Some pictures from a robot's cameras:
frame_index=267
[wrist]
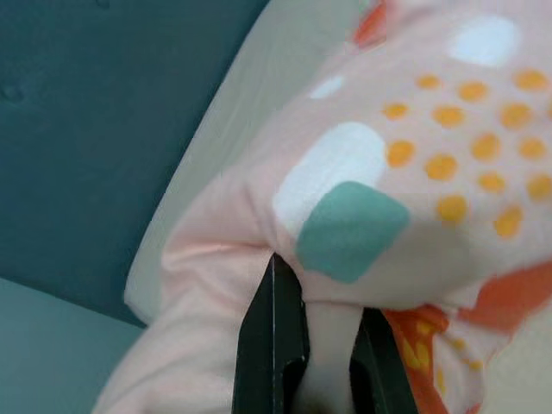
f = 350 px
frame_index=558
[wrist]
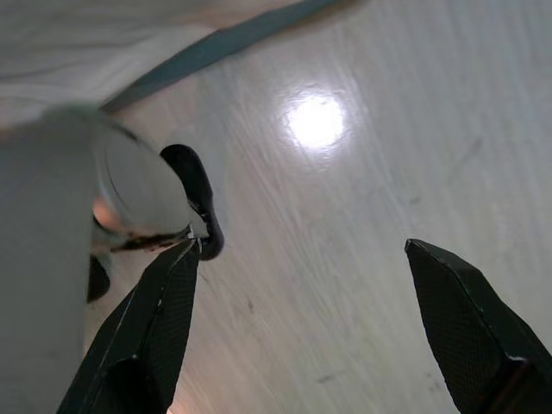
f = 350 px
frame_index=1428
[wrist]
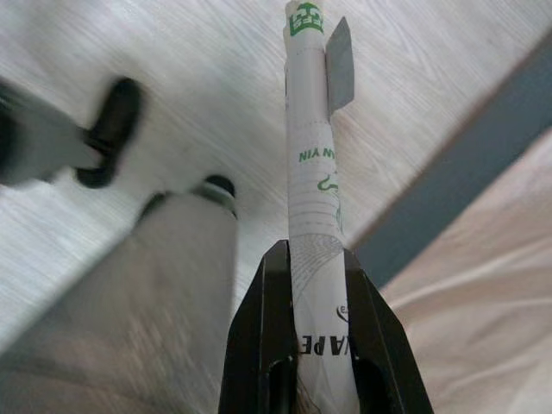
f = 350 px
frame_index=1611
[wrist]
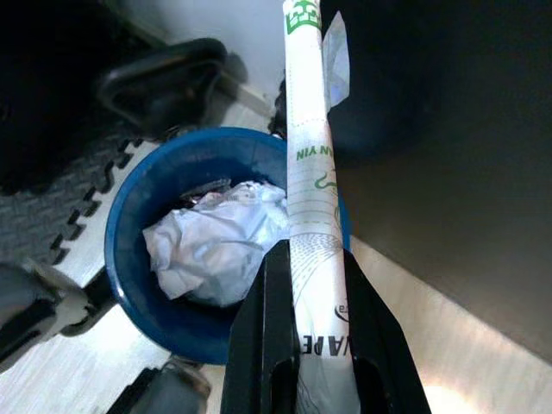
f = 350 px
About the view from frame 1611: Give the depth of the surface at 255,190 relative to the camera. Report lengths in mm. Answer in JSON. {"result_mm": 620}
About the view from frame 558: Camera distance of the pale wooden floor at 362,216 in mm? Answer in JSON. {"result_mm": 604}
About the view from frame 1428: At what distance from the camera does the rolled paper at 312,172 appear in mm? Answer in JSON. {"result_mm": 99}
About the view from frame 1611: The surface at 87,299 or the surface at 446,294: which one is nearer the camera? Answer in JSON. {"result": "surface at 87,299"}
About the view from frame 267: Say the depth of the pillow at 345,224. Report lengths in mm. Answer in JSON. {"result_mm": 68}
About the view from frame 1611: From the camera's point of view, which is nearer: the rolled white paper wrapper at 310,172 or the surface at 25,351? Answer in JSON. {"result": "rolled white paper wrapper at 310,172"}
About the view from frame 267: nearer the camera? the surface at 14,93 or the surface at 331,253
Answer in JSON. {"result": "surface at 331,253"}
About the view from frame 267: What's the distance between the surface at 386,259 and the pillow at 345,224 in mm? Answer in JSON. {"result_mm": 10}
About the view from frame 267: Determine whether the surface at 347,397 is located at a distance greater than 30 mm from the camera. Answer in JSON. {"result": true}
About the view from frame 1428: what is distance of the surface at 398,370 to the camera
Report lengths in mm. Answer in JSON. {"result_mm": 63}
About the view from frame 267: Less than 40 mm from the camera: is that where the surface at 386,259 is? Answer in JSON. {"result": false}
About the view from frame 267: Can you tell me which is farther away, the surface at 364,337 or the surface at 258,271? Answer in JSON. {"result": "surface at 258,271"}
